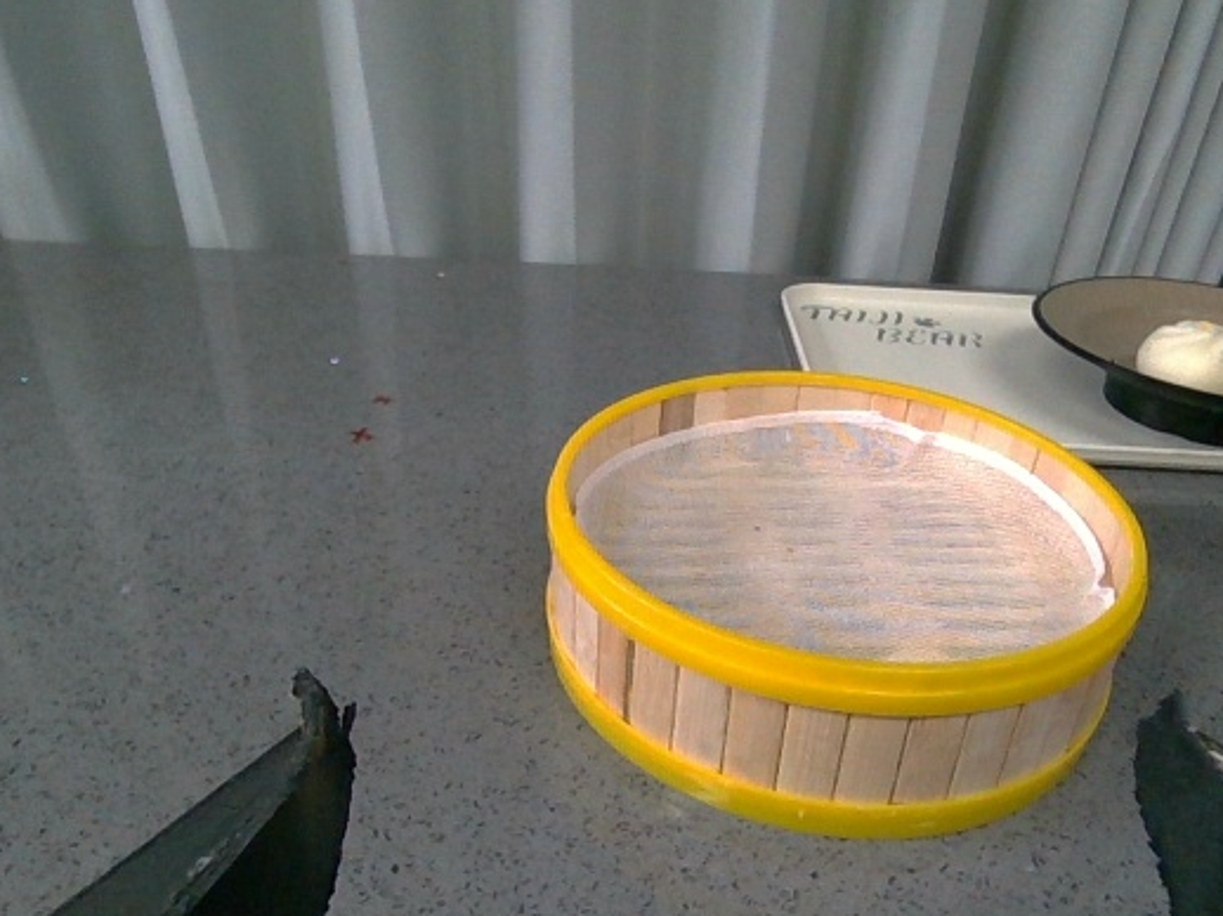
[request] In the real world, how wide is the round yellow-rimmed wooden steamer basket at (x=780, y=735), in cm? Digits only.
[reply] 18.7
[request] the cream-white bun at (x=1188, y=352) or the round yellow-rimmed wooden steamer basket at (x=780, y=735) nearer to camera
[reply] round yellow-rimmed wooden steamer basket
